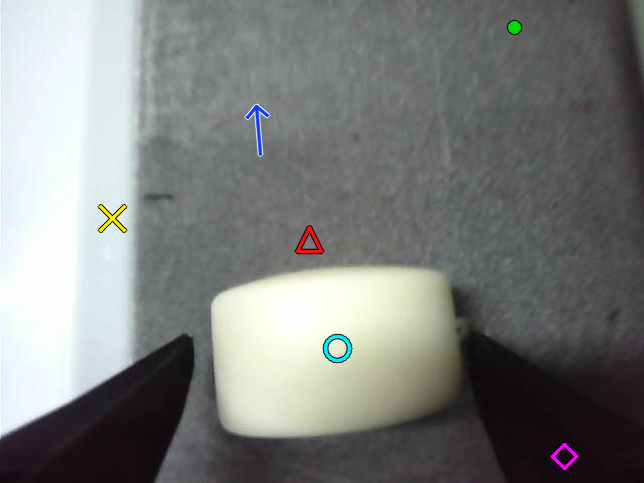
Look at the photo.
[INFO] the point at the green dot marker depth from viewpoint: 14.8 cm.
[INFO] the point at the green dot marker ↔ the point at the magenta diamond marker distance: 12.8 cm.
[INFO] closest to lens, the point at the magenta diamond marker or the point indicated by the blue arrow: The point at the magenta diamond marker.
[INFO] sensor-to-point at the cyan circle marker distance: 9.4 cm.
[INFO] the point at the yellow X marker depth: 14.2 cm.
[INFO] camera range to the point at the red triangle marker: 13.7 cm.
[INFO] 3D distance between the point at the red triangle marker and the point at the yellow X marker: 6.2 cm.
